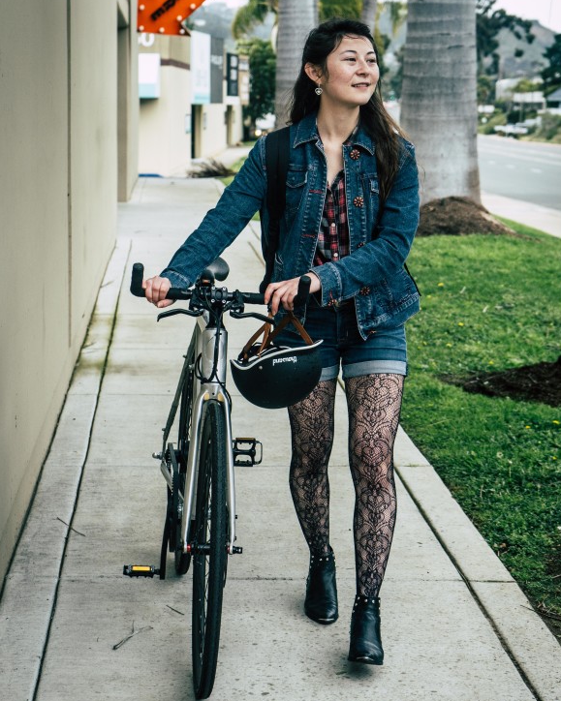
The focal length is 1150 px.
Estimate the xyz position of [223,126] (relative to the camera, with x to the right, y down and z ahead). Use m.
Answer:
(-2.66, -10.45, 53.55)

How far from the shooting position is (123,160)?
19488mm

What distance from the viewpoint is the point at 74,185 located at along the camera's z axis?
7.57m

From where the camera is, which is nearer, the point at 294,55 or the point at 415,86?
the point at 415,86

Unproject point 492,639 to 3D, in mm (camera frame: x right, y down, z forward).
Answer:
(720, 982, 3881)

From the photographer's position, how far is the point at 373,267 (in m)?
3.54

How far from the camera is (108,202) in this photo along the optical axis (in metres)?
12.3

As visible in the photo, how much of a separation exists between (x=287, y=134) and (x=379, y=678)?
5.81ft

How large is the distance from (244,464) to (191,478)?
39 centimetres

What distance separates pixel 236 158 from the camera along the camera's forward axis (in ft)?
140

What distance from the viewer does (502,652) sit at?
3.80 meters

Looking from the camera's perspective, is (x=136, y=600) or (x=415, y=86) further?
(x=415, y=86)

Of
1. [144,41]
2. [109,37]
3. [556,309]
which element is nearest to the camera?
[556,309]

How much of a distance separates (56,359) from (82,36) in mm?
3105

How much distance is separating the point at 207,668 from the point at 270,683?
0.32 meters

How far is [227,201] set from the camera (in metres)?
3.80

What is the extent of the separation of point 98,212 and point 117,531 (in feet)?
20.0

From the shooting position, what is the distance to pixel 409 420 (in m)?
6.77

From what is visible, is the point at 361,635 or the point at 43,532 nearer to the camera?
the point at 361,635

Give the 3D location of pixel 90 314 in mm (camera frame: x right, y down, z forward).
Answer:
(-1543, -295, 9335)

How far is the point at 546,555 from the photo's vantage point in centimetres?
474

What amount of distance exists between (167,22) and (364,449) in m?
19.2

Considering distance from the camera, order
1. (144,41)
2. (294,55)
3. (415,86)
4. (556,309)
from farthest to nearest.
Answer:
(144,41)
(294,55)
(415,86)
(556,309)
